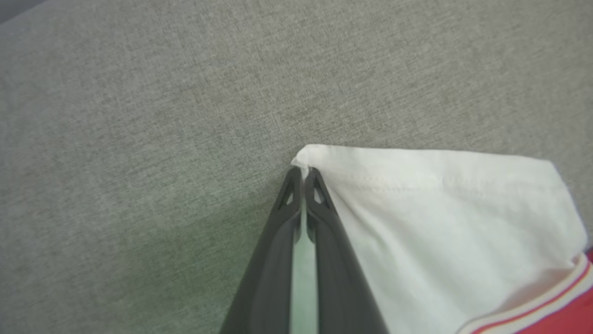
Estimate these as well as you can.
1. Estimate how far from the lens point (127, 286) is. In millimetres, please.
approx. 94 millimetres
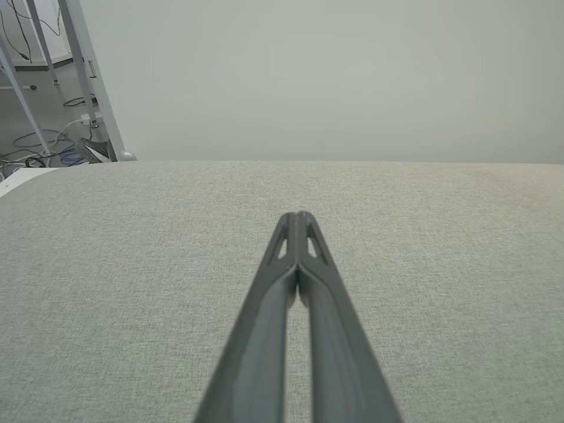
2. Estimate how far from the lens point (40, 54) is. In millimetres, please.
approx. 1986 millimetres
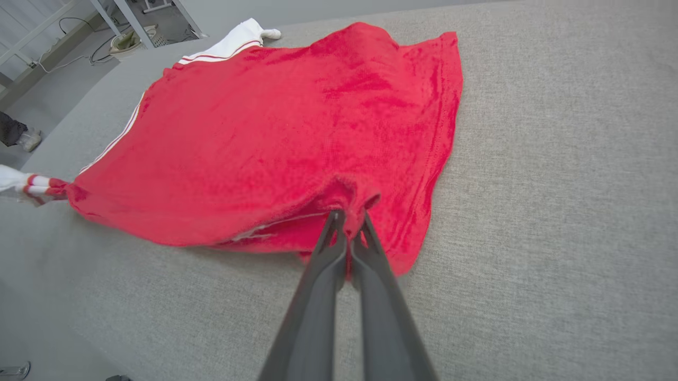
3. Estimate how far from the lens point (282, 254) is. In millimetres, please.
approx. 209 millimetres
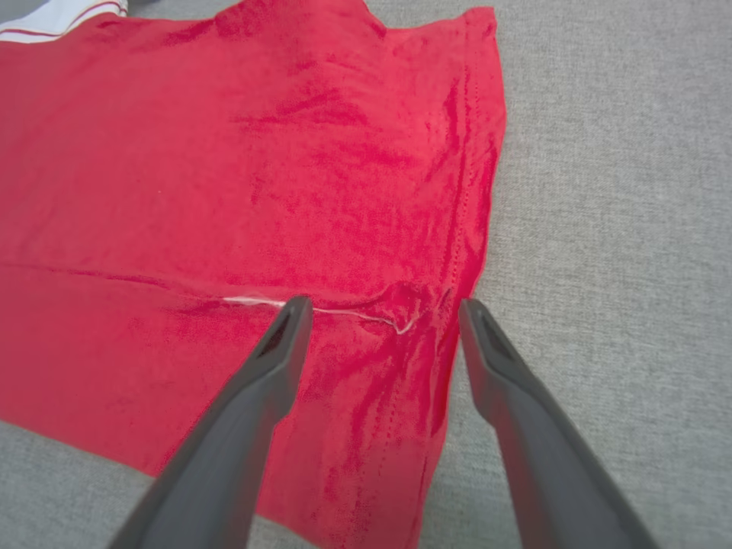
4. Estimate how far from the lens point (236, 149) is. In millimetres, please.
approx. 188 millimetres
